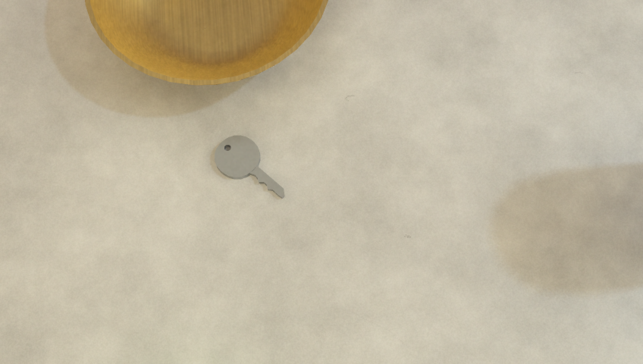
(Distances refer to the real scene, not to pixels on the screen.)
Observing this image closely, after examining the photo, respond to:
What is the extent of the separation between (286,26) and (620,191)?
222 millimetres

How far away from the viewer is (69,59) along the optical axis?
0.49 m

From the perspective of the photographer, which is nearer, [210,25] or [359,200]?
[359,200]

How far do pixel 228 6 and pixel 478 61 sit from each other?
16.1cm

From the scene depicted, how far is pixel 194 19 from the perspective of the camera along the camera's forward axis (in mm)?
497

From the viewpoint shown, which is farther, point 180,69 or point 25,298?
point 180,69

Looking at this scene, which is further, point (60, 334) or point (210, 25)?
point (210, 25)

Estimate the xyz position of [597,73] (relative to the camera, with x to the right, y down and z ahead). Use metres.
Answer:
(0.170, -0.067, 0.485)

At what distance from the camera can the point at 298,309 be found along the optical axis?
1.418 feet

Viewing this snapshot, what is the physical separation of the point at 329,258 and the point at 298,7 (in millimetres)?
158

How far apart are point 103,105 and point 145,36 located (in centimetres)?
4.9

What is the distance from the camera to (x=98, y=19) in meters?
0.46

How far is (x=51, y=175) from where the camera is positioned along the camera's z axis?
462 mm

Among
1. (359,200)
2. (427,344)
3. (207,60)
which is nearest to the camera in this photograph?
(427,344)

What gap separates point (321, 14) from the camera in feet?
1.50

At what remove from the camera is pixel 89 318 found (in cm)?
43.1

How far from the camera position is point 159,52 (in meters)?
0.48

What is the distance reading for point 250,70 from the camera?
18.07 inches

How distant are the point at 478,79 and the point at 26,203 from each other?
0.28 m

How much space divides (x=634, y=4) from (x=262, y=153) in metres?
0.26

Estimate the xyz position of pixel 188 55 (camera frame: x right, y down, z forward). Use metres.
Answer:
(-0.082, -0.078, 0.487)

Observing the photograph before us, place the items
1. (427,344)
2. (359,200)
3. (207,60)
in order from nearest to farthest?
(427,344) → (359,200) → (207,60)

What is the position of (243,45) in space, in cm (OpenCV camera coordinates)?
(-4.8, -8.5, 48.9)
